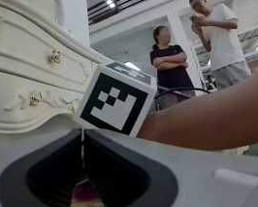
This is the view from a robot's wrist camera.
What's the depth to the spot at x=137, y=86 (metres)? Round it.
0.14 m
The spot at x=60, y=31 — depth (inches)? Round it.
12 in
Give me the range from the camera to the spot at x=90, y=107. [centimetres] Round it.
14 cm
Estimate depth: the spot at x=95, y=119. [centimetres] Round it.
14 cm
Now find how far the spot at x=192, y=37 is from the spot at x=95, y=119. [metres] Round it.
4.62 m
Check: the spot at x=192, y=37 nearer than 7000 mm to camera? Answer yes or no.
yes
